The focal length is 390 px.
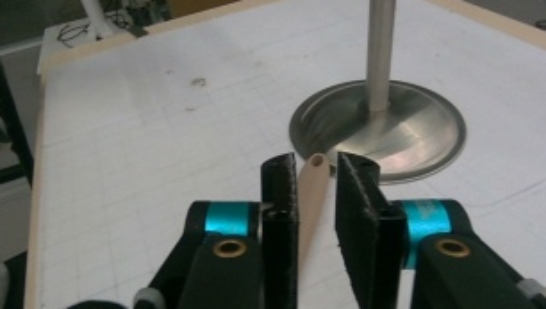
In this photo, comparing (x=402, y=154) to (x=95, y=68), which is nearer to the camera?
(x=402, y=154)

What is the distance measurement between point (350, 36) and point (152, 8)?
2.022 meters

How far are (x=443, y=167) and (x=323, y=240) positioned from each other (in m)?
0.110

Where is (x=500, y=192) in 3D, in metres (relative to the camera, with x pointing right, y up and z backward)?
(0.157, -0.026, -0.264)

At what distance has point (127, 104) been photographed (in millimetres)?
423

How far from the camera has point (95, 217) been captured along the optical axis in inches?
11.63

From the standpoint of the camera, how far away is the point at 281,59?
45.6 centimetres

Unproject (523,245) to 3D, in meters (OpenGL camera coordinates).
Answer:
(0.152, -0.055, -0.230)

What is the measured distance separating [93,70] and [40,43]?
8.093 ft

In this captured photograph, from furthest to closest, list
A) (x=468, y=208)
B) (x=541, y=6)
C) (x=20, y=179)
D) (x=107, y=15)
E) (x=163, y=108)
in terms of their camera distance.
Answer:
(x=107, y=15), (x=541, y=6), (x=20, y=179), (x=163, y=108), (x=468, y=208)

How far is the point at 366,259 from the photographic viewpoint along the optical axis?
0.081m

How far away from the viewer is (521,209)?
0.250 meters

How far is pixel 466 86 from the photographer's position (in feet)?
1.208

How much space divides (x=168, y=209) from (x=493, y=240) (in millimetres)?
222

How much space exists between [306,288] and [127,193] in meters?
0.167

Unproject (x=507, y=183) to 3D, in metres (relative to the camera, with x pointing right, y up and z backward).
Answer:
(0.165, -0.020, -0.270)

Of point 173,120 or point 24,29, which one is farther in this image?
point 24,29

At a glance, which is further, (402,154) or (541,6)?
(541,6)

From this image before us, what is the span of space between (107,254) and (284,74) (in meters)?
0.260

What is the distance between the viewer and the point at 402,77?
0.394 meters

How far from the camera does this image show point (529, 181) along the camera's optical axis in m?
0.268

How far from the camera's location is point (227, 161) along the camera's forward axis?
12.81 inches

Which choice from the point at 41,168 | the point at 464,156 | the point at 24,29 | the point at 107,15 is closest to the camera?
the point at 464,156
